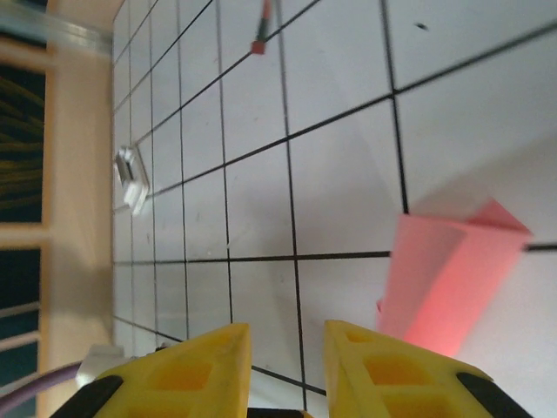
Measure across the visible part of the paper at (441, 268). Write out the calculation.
Actual size ~ 5.9 cm
Edge pixels: (393, 250), (497, 289)
Apparent size = sqrt((497 - 393)**2 + (289 - 250)**2) = 111 px
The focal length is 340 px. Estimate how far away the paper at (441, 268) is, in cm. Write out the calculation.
Depth = focal length * actual size / apparent size = 340 * 5.9 / 111 = 18.1 cm
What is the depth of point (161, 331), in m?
0.480
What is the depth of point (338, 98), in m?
0.250
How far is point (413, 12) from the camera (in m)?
0.207
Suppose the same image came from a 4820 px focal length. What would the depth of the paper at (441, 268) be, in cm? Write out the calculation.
Depth = focal length * actual size / apparent size = 4820 * 5.9 / 111 = 256.2 cm
